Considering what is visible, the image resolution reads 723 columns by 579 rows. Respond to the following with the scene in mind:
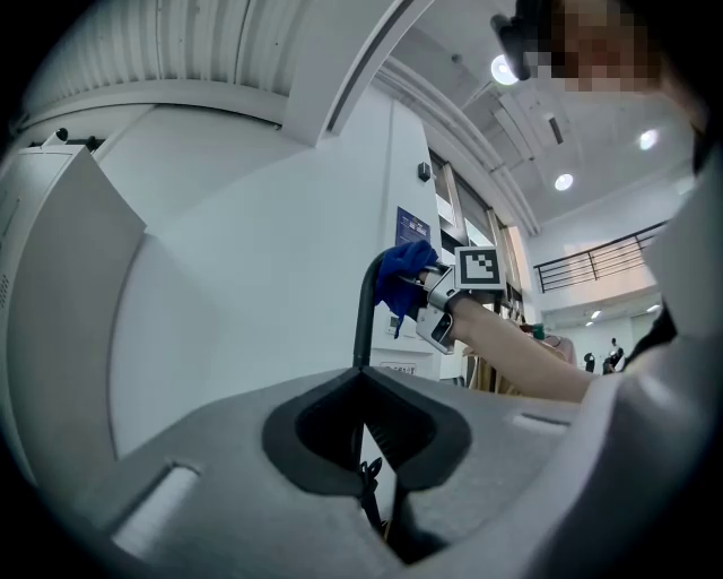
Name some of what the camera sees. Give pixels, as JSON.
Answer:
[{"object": "pole", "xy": [363, 317]}]

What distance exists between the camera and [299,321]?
64.1 centimetres

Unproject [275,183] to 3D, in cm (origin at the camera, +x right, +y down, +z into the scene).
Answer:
(-41.2, -49.4, 68.6)

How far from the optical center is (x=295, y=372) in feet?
1.946

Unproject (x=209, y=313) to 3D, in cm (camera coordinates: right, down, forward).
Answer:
(-54.2, 9.3, 48.6)

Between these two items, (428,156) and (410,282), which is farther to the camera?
(428,156)

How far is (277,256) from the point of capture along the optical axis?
64.6 cm

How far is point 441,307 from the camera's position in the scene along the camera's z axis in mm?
220

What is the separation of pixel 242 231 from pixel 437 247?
3.766 ft

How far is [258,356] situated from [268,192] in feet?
2.295

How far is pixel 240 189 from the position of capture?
60.3 cm

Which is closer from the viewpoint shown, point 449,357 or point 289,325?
point 289,325

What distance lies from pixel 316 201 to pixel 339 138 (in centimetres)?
62.2

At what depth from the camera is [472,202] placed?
114.38 inches

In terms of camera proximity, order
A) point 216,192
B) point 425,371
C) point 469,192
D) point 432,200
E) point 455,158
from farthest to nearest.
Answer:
point 469,192, point 455,158, point 432,200, point 425,371, point 216,192

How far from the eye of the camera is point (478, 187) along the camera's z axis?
2842 millimetres

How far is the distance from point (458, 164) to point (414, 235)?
2.858m

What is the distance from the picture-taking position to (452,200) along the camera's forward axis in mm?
2225
